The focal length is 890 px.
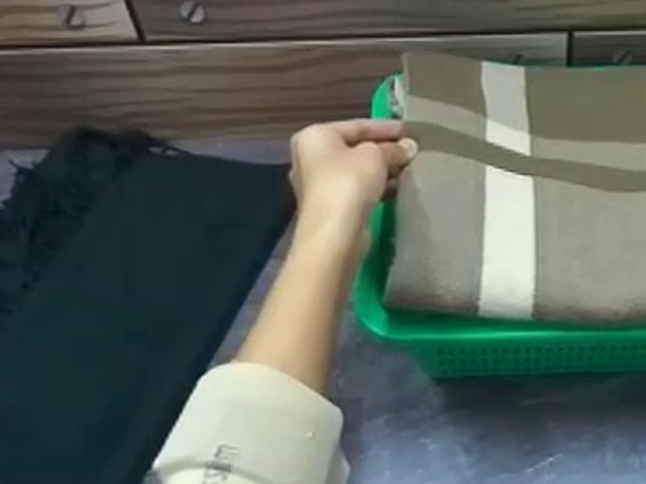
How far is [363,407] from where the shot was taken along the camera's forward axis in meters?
0.641

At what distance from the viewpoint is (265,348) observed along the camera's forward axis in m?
0.426

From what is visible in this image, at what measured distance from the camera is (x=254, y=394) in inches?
15.84

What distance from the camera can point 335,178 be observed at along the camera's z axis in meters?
0.492

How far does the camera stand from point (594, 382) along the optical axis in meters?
0.624

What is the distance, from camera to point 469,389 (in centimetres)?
63.8

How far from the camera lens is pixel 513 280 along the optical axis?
1.714 feet

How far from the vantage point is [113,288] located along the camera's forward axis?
733mm

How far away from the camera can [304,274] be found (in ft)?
1.481
